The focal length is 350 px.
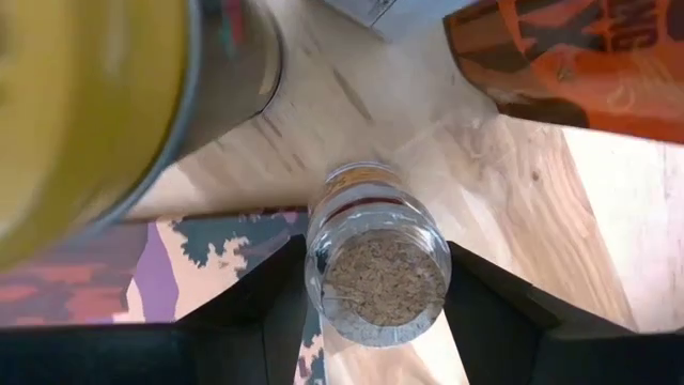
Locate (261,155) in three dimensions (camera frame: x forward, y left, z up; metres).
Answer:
(0.133, 0.031, 0.015)

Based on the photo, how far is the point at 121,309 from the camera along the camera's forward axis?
142mm

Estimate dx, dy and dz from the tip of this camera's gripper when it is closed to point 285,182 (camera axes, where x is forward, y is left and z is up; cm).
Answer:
(2.8, 3.3, 2.3)

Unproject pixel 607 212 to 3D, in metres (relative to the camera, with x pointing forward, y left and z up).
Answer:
(0.150, -0.116, -0.008)

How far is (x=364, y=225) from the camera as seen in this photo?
3.30 inches

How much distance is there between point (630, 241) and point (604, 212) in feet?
0.070

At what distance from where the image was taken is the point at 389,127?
0.133 m

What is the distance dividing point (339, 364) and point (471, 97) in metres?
0.131

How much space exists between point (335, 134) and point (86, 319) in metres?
0.128

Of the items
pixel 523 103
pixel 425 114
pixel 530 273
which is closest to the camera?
pixel 523 103

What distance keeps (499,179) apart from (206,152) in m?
0.117

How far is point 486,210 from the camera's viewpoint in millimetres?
146

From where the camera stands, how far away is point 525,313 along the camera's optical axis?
6.3 cm

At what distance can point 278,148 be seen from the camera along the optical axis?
133mm

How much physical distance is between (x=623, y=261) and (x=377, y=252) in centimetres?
14.6

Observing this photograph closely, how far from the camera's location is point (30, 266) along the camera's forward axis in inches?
5.27

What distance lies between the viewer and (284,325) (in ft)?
0.239

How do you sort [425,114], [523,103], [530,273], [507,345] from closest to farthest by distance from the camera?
[507,345]
[523,103]
[425,114]
[530,273]

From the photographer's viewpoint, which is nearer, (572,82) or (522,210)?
(572,82)

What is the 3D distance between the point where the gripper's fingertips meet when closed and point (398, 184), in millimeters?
23

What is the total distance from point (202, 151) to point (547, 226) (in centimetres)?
14.7

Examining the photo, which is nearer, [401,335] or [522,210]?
[401,335]

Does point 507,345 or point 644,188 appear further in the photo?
point 644,188

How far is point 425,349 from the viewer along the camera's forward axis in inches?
6.57

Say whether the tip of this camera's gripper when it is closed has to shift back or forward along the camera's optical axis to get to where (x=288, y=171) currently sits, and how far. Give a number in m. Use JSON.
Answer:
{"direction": "forward", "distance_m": 0.027}

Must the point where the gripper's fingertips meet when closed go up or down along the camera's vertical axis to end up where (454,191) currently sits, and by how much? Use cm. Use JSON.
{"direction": "up", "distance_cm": 2.0}

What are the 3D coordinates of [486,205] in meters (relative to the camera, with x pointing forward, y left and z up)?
(0.145, -0.061, -0.005)
